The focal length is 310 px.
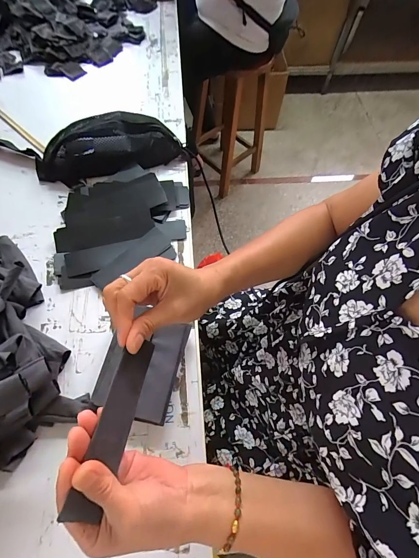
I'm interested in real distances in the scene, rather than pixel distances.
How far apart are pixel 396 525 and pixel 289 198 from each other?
5.099 feet

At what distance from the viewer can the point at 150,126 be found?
638 mm

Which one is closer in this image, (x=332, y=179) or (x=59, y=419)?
(x=59, y=419)

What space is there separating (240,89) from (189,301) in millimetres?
1175

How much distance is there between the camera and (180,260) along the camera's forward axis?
57.2 cm

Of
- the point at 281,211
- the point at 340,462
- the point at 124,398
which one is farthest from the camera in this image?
the point at 281,211

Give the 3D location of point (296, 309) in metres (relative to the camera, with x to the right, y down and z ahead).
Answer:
(0.118, 0.042, 0.418)

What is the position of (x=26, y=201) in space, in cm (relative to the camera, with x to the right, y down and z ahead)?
(-37.2, -15.8, 62.3)

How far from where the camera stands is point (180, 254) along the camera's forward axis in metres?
0.577

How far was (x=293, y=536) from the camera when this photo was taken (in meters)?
0.275

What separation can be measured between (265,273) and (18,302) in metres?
0.412

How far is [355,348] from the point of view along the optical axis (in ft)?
0.837

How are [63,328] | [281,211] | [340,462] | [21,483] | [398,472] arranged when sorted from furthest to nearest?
[281,211] → [63,328] → [21,483] → [340,462] → [398,472]

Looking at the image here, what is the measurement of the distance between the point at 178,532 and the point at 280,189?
1600 mm

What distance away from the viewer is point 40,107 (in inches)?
35.95

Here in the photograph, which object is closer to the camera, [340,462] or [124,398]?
[340,462]

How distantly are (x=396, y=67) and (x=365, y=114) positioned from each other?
342mm

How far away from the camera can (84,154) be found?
62.3 centimetres

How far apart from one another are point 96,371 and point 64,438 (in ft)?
0.316

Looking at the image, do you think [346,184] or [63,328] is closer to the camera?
[63,328]

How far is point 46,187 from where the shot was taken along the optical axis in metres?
0.636

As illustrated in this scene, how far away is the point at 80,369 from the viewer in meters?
0.477

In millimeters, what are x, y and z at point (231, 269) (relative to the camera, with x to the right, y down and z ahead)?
(25, -11, 353)
